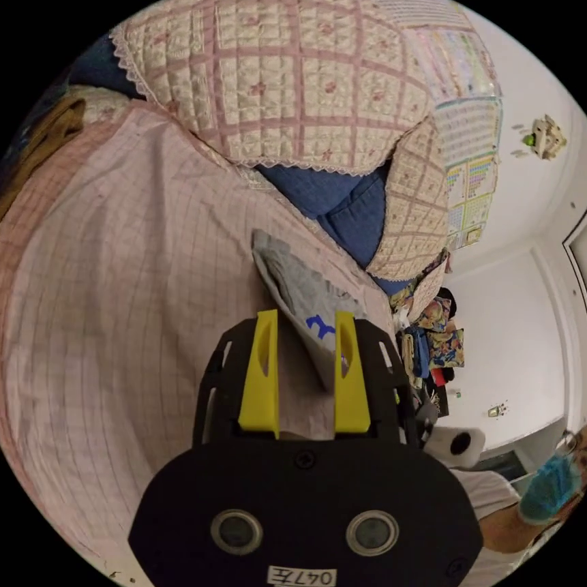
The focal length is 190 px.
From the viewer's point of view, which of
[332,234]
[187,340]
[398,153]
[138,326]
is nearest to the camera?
[138,326]

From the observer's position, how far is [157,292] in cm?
18.5

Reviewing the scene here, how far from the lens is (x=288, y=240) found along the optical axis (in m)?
0.453

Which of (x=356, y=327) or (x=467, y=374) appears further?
(x=467, y=374)

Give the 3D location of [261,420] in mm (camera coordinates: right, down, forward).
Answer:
(-12, 46, 59)

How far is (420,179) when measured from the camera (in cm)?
61.5

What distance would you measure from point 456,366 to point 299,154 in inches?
107.43

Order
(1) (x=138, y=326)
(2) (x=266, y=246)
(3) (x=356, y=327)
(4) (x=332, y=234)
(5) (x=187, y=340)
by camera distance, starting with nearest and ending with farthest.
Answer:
(3) (x=356, y=327) < (1) (x=138, y=326) < (5) (x=187, y=340) < (2) (x=266, y=246) < (4) (x=332, y=234)

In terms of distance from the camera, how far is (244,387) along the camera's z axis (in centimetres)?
7.1

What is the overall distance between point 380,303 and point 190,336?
111.7 centimetres

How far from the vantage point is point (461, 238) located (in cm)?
164.9

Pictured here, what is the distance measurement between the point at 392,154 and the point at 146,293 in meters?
0.810

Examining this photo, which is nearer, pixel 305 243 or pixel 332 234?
pixel 305 243

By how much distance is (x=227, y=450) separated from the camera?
1.76 inches

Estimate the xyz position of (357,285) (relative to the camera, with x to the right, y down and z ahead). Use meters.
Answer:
(0.272, -0.038, 0.789)

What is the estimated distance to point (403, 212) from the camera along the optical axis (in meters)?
0.717

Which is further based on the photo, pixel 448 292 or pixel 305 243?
pixel 448 292

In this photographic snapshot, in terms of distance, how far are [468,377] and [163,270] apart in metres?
3.187

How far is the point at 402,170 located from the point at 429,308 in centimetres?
214.5

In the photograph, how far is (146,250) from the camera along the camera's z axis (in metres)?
0.186

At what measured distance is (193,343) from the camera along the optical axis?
20.3cm

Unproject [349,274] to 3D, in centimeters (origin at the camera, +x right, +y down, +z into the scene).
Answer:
(21.7, -7.7, 72.8)

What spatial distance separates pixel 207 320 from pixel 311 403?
24.6 centimetres
